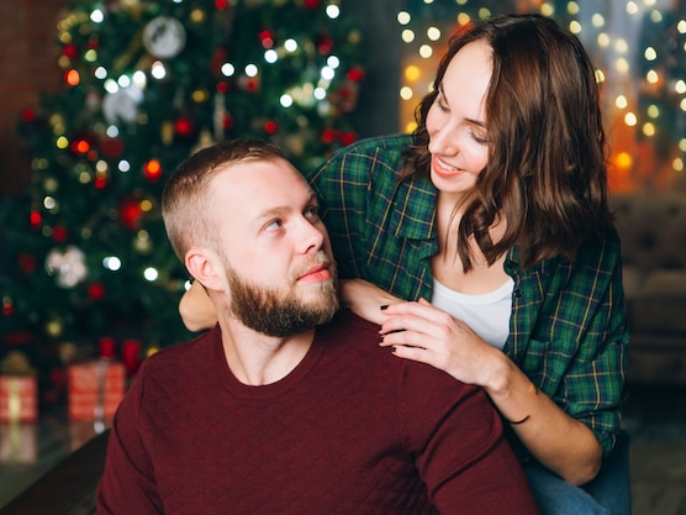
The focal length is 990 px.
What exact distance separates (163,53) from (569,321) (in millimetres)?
2834

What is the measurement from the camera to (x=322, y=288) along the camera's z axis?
1501 millimetres

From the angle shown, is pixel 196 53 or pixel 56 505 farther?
pixel 196 53

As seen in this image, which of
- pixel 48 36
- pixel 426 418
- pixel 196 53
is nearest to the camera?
pixel 426 418

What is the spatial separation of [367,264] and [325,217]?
12 centimetres

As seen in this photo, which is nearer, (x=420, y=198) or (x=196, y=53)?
(x=420, y=198)

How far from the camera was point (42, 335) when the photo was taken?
5.03 m

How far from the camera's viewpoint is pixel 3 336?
469 cm

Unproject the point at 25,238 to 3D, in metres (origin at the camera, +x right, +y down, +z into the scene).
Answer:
(-1.44, -0.08, 4.49)

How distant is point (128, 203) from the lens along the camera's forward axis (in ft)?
14.4

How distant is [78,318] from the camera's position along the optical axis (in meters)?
4.61

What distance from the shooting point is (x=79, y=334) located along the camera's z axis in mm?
4630

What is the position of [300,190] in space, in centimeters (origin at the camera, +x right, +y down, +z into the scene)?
(-7, -10, 156)

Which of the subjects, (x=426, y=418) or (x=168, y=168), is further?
(x=168, y=168)

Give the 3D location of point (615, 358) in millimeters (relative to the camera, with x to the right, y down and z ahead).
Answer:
(485, 180, 1767)

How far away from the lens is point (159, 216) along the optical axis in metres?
4.32

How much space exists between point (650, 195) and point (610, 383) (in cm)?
376

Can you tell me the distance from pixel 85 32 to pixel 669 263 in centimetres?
310

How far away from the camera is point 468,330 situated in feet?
5.11

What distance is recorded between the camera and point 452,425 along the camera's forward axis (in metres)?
1.42

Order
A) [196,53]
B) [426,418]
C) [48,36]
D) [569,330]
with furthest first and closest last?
1. [48,36]
2. [196,53]
3. [569,330]
4. [426,418]

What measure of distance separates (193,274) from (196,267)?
36 mm

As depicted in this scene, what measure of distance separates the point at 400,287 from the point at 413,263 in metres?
0.05
